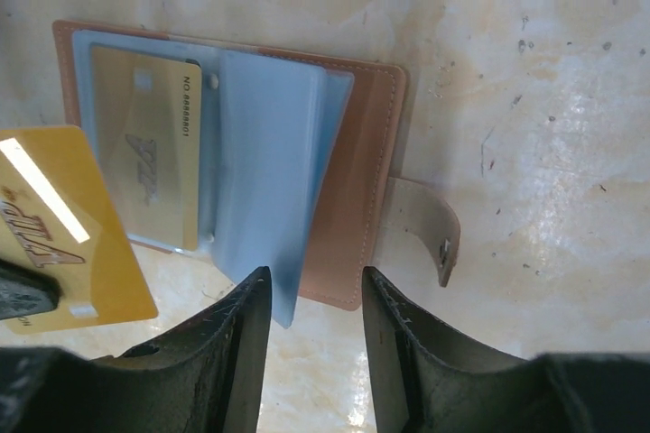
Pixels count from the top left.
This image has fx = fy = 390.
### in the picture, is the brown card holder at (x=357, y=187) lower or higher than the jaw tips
higher

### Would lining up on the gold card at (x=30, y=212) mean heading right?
no

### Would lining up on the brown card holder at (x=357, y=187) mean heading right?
yes

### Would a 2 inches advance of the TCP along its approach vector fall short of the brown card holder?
no

